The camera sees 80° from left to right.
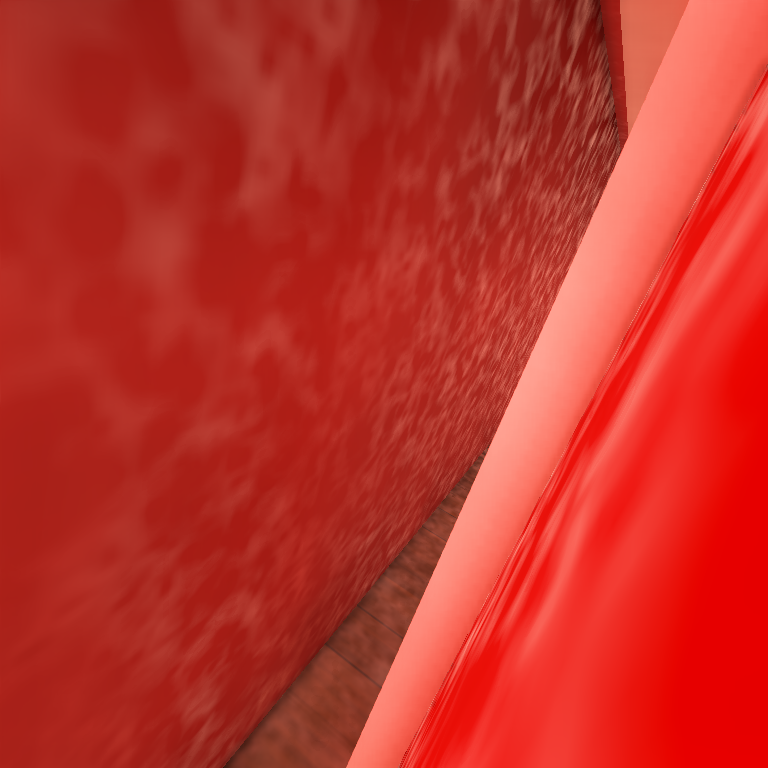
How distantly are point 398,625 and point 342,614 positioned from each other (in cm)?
15.8

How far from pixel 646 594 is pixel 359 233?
1.319ft

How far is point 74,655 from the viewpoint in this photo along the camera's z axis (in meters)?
0.33

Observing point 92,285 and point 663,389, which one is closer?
point 663,389

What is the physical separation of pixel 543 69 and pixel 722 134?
495mm

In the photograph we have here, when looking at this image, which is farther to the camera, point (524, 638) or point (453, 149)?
point (453, 149)

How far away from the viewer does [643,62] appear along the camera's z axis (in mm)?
863

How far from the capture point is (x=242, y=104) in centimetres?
25.1

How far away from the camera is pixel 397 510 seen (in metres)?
1.03

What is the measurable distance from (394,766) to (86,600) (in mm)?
345

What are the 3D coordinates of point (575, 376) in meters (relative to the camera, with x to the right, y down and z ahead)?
(0.122, -0.005, 0.290)

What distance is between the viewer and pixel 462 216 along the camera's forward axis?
59.9cm

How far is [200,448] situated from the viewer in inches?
13.64

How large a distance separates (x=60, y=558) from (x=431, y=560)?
1151 millimetres

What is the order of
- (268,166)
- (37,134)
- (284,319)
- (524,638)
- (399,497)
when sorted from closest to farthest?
(524,638)
(37,134)
(268,166)
(284,319)
(399,497)

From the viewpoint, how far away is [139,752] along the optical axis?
0.47 metres

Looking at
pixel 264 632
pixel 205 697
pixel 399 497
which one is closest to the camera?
pixel 205 697

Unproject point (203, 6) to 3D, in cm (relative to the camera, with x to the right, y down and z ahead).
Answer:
(-8.4, -17.5, 21.1)

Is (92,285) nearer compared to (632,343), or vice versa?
(632,343)

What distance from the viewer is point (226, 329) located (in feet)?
1.03

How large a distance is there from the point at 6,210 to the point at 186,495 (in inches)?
9.25

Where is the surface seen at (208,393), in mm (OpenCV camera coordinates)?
(-126, 7, 328)

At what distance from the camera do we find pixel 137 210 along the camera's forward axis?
22.6cm
